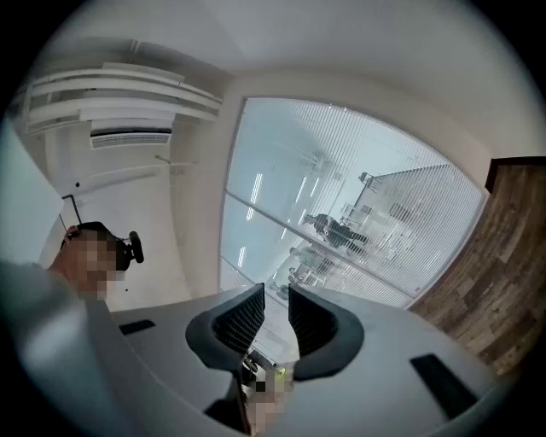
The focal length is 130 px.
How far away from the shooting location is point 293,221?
113.2 cm

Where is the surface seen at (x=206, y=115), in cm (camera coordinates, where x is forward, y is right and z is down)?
(112.9, -77.1, -116.4)

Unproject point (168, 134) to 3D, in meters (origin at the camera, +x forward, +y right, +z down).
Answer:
(0.972, -1.098, -0.874)

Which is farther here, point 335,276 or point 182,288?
point 182,288

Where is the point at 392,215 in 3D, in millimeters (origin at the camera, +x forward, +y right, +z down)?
(713, 828, -21)

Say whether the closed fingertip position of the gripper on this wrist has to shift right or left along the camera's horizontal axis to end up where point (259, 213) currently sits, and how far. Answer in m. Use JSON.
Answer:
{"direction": "left", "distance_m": 0.140}

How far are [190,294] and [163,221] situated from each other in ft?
7.278

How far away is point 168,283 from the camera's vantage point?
217.8 centimetres

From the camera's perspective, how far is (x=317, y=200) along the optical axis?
977mm

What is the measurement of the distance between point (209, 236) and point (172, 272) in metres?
1.513

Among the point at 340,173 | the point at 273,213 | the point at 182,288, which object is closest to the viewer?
the point at 340,173

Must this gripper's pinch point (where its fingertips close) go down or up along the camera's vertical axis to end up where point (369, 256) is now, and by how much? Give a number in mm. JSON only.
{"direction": "down", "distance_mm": 254}

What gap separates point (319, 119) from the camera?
803 millimetres

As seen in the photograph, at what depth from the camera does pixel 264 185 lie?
119.7 centimetres

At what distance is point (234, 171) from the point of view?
135.6 cm

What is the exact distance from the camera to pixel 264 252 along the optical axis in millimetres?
1409

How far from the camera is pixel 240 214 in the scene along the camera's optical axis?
4.781 feet

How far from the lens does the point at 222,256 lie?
74.73 inches

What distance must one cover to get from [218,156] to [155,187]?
1.133m

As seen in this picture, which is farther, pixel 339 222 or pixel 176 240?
pixel 176 240

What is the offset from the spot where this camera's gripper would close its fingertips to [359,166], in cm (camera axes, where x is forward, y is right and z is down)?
(65.4, 59.6, -41.0)

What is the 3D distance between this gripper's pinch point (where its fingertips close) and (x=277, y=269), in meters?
1.370

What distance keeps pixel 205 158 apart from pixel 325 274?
201.7 centimetres

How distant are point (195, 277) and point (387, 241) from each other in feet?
10.945

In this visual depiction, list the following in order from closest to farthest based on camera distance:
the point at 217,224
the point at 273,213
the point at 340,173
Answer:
1. the point at 340,173
2. the point at 273,213
3. the point at 217,224

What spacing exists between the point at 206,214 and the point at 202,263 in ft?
3.380

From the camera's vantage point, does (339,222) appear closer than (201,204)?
Yes
